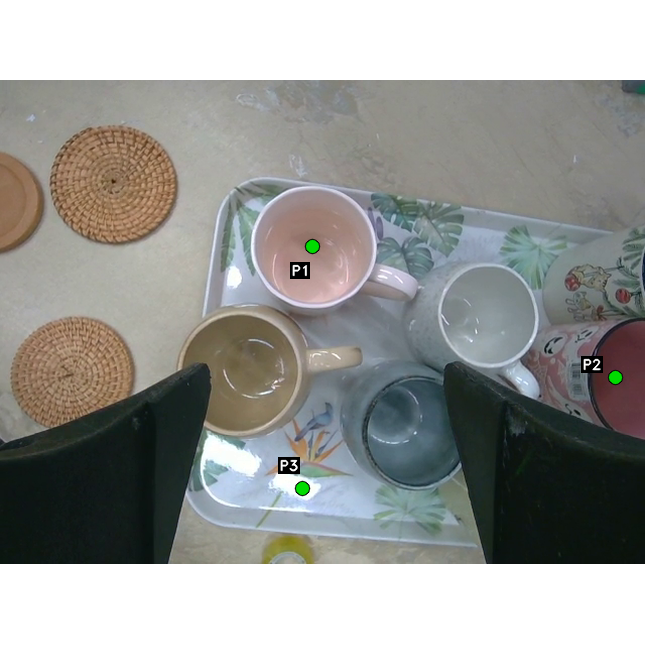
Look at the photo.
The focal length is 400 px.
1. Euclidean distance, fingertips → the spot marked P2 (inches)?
~11.8 inches
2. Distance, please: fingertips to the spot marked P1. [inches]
~8.8 inches
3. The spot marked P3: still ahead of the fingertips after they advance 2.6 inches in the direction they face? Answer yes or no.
No
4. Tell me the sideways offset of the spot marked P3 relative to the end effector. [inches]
Left 0.9 inches
